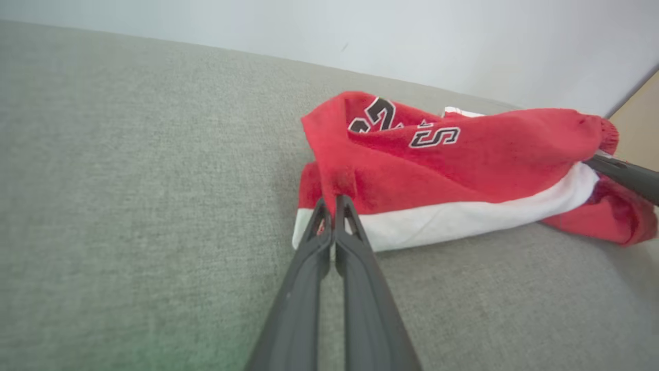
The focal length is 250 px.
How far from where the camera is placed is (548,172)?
0.528ft

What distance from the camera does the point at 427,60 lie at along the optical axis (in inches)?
21.52

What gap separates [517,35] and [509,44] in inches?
0.89

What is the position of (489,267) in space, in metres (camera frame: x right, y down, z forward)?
(0.097, 0.042, 0.147)

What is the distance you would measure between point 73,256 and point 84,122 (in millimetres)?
81

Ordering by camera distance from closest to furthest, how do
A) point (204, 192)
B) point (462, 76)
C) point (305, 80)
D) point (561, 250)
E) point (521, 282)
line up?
1. point (204, 192)
2. point (521, 282)
3. point (561, 250)
4. point (305, 80)
5. point (462, 76)

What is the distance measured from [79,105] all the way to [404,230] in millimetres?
188

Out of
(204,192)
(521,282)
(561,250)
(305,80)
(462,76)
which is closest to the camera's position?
(204,192)

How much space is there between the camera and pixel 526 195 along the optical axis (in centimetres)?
16.3

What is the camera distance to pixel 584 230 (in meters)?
0.193

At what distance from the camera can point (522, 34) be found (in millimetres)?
572

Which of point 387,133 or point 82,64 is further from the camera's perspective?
point 82,64

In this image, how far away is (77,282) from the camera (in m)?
0.079

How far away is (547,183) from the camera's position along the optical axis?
0.542 feet

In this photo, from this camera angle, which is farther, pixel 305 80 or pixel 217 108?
pixel 305 80

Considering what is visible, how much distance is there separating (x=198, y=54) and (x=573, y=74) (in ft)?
3.388

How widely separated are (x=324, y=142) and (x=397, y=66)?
1.671 feet

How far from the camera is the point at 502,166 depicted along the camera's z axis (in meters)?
0.152

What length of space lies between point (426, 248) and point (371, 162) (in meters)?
0.059

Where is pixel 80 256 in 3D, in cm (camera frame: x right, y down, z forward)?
(-8.8, 2.1, 8.4)

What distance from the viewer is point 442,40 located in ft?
1.725

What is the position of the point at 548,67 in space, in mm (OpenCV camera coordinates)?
(621, -367, 664)

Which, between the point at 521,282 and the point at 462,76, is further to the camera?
the point at 462,76
